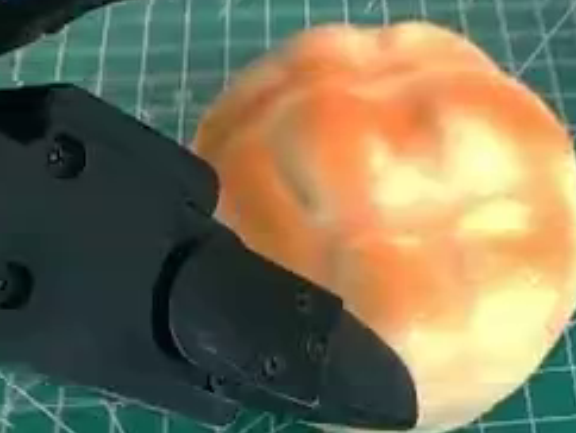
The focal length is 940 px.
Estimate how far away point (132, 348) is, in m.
0.088
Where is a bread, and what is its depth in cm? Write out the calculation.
Position in the image: (391, 167)
Edges: (313, 28), (513, 391)
Size in the image = √((513 - 313)² + (391 - 28)²) = 414 px
True size ≈ 7.2 cm
Distance from the camera = focal length · true size / size in the image = 940 · 7.2 / 414 = 16.3 cm
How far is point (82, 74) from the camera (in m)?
0.217
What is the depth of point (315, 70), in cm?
16.1
